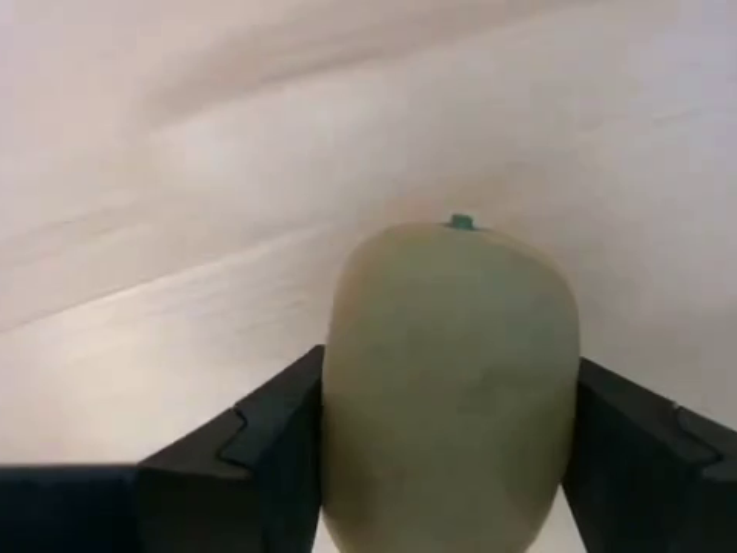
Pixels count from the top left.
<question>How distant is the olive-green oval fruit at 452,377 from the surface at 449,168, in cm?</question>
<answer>5.4 centimeters</answer>
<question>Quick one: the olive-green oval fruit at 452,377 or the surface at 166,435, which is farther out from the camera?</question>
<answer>The surface at 166,435</answer>
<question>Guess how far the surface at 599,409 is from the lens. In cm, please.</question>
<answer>7.5 centimeters</answer>
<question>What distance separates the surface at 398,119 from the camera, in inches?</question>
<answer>4.6 inches</answer>
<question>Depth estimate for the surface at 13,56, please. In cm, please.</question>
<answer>13.7 centimeters</answer>
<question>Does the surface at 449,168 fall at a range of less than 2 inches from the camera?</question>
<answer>No</answer>
